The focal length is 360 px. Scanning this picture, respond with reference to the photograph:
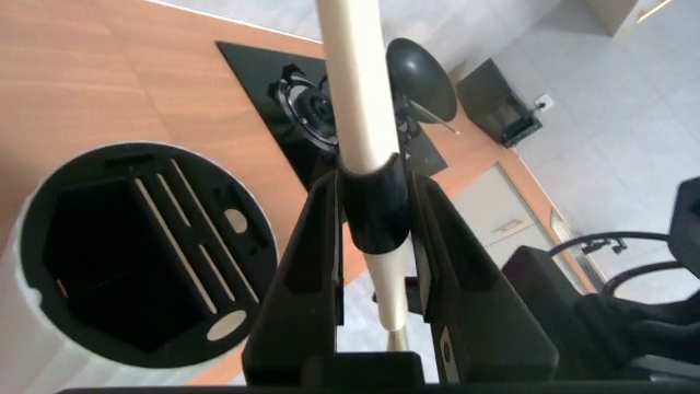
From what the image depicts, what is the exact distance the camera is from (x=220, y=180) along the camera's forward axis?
25.7 centimetres

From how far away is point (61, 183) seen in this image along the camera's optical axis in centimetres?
18.3

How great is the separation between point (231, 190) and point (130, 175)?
66 mm

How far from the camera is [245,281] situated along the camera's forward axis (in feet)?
0.753

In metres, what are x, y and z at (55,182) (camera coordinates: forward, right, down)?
(0.181, -0.153, -0.009)

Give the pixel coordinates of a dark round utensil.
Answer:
(421, 76)

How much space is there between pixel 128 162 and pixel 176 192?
0.106 ft

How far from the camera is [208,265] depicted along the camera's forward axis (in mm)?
220

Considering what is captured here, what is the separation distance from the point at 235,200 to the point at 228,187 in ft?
0.038

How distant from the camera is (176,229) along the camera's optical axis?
0.217 metres

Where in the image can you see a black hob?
(295, 99)

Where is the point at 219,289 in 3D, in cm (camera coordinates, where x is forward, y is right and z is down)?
(21.7, -8.1, 5.5)

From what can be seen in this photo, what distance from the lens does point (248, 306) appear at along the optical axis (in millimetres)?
221

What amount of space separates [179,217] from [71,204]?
0.055m

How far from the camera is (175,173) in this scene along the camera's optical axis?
0.237m

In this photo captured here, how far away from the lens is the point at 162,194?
0.726ft
